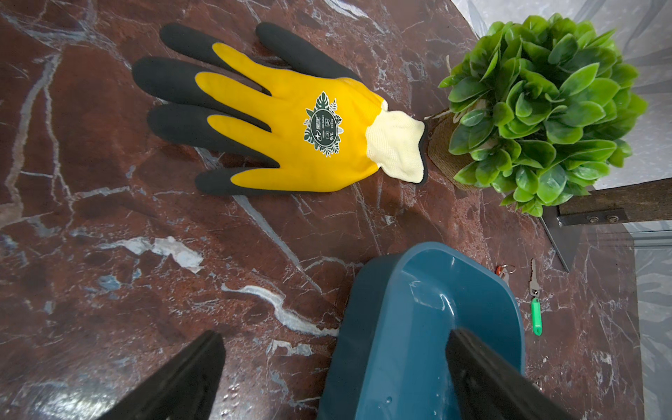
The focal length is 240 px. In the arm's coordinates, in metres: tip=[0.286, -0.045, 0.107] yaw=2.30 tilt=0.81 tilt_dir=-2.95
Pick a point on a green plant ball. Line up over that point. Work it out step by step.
Green plant ball: at (538, 109)
Where the gripper would land: (274, 304)
Offset right in the image ≈ 0.148 m
Offset up in the image ≈ 0.128 m
Image right, in the arm's axes = (cos(yaw), sin(yaw)) = (cos(2.30), sin(2.30)) = (-0.666, 0.746)
Image up, in the arm's axes = (-sin(yaw), cos(yaw)) = (-0.746, -0.666)
Move = offset right × image right + offset up × image up = 0.148 × (-0.666, 0.746) + 0.128 × (-0.746, -0.666) = (-0.194, 0.025) m
Goal = tip + move = (0.286, -0.045) + (-0.194, 0.025) = (0.092, -0.020) m
Distance to move = √((-0.194)² + 0.025²) = 0.196 m
Lined up to begin with (within 0.02 m)? 0.196 ≥ 0.02, so no
